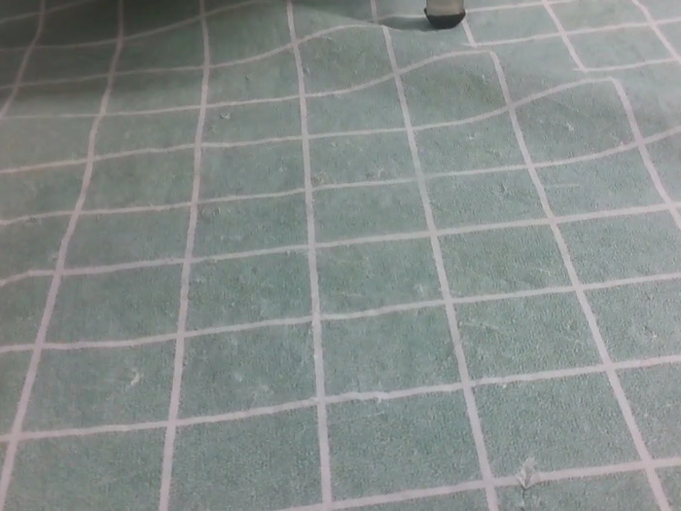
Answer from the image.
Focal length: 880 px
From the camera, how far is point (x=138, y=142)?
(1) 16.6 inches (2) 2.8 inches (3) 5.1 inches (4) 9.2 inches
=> 1
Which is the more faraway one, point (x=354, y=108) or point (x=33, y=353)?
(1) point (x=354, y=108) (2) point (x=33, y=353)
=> 1
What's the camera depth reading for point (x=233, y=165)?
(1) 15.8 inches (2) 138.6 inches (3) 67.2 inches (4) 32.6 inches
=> 1
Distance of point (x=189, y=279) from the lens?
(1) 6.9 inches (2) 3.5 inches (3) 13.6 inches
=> 3
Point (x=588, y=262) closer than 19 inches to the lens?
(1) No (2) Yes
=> 2
